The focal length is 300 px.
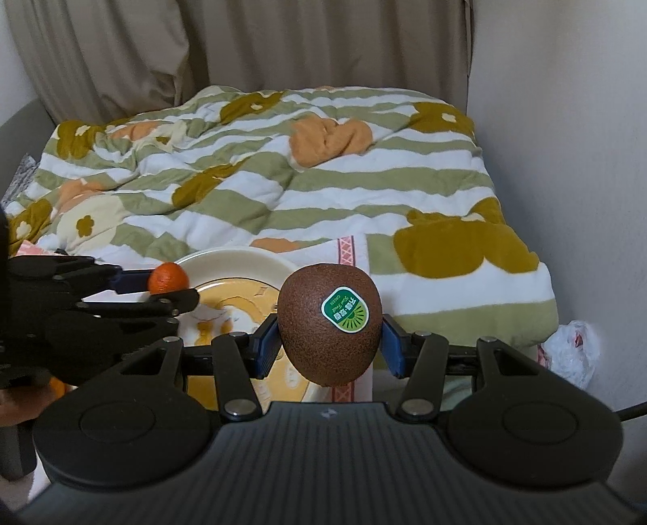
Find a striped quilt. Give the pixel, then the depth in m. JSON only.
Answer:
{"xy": [303, 190], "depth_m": 0.680}

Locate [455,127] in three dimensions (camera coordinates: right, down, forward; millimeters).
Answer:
(376, -358, 780)

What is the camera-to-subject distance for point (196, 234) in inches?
21.69

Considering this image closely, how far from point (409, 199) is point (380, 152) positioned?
0.186m

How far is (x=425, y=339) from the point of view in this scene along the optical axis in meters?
0.096

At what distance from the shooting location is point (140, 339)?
0.432 ft

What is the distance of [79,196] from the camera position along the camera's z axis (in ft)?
2.338

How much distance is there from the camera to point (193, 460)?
39 mm

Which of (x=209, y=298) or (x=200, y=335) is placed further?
(x=209, y=298)

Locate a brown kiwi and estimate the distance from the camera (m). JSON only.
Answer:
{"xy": [330, 329], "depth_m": 0.116}

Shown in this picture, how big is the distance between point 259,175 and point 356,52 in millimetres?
791

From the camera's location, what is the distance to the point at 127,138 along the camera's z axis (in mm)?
862

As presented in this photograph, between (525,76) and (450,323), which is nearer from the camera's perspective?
(450,323)

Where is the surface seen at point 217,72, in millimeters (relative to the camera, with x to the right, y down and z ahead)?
(-477, -771, 1092)

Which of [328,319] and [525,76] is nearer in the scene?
[328,319]

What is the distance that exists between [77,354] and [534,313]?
1.514 ft

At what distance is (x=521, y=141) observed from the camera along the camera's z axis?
2.218ft

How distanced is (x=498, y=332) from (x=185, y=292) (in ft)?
1.205

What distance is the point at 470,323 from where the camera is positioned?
356 mm
